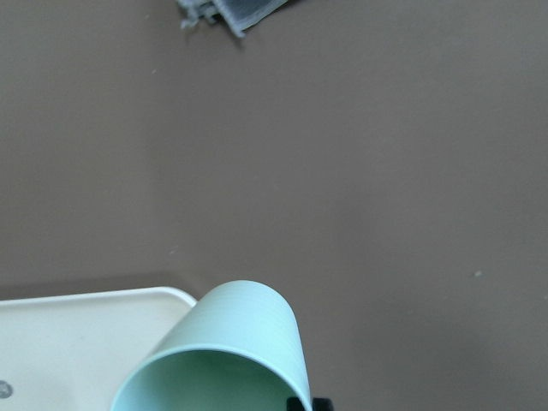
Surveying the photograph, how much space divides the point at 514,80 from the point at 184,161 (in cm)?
21.3

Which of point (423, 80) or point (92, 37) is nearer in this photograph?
point (423, 80)

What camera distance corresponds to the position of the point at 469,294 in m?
0.249

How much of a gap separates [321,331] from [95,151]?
0.209m

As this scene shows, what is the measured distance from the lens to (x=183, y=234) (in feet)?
0.935

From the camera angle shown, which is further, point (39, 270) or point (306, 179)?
point (39, 270)

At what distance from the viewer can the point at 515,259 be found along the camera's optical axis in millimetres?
241

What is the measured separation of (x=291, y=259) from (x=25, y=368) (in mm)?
247

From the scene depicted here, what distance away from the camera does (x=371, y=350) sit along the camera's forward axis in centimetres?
26.6

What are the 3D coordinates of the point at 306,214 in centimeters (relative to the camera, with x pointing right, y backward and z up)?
(2.1, -26.5, -0.7)

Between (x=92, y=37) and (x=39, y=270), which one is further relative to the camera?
(x=39, y=270)

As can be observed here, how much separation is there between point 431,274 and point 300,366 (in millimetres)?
127

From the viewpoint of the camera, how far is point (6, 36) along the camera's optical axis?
0.298 meters

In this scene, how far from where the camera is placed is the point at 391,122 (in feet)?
0.811

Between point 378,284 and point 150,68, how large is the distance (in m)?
0.215

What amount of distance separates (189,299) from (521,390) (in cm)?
22.6

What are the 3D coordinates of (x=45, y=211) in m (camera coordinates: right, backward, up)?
(-0.178, -0.307, -0.005)

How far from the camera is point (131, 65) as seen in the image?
28.0 centimetres

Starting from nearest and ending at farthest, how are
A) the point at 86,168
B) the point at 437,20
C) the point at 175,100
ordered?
the point at 437,20, the point at 175,100, the point at 86,168

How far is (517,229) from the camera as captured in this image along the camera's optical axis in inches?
9.41

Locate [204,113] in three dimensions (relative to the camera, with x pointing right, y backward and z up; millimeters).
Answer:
(-49, -272, 62)

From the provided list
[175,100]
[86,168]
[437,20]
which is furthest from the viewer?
[86,168]

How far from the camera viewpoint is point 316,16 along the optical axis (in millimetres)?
250
